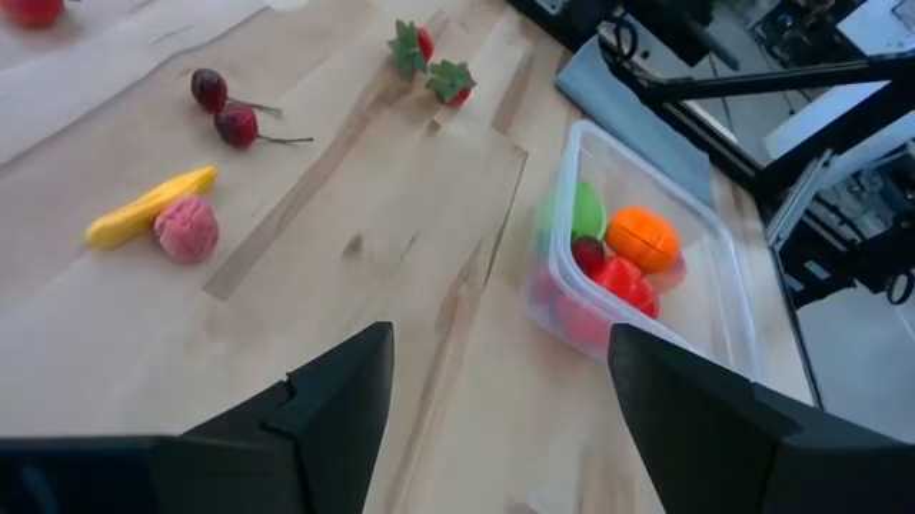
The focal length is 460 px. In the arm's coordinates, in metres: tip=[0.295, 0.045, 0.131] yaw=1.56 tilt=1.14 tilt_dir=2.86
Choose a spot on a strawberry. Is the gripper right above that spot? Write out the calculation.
Strawberry: pixel (449, 83)
Going straight down, the gripper lands at: (333, 483)
Error right in the picture ≈ 0.027 m
Error up in the picture ≈ 0.295 m
Picture right, in the arm's axes = (cos(yaw), sin(yaw)) = (cos(1.56), sin(1.56)) = (0.011, 1.000)
Picture up, in the arm's axes = (-sin(yaw), cos(yaw)) = (-1.000, 0.011)
Move = error right × picture right + error up × picture up = 0.027 × (0.011, 1.000) + 0.295 × (-1.000, 0.011) = (-0.295, 0.030) m
Target = tip + move = (0.295, 0.045) + (-0.295, 0.030) = (0.000, 0.075) m
Distance to move = √((-0.295)² + 0.030²) = 0.297 m
Lined up (within 0.02 m)? 0.297 ≥ 0.02, so no
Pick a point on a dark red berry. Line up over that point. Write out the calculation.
Dark red berry: pixel (208, 83)
Going straight down, the gripper lands at: (333, 483)
Error right in the picture ≈ -0.115 m
Error up in the picture ≈ 0.181 m
Picture right, in the arm's axes = (cos(yaw), sin(yaw)) = (cos(1.56), sin(1.56)) = (0.011, 1.000)
Picture up, in the arm's axes = (-sin(yaw), cos(yaw)) = (-1.000, 0.011)
Move = error right × picture right + error up × picture up = -0.115 × (0.011, 1.000) + 0.181 × (-1.000, 0.011) = (-0.182, -0.113) m
Target = tip + move = (0.295, 0.045) + (-0.182, -0.113) = (0.113, -0.068) m
Distance to move = √((-0.182)² + (-0.113)²) = 0.214 m
Lined up before the move (within 0.02 m)? 0.214 ≥ 0.02, so no
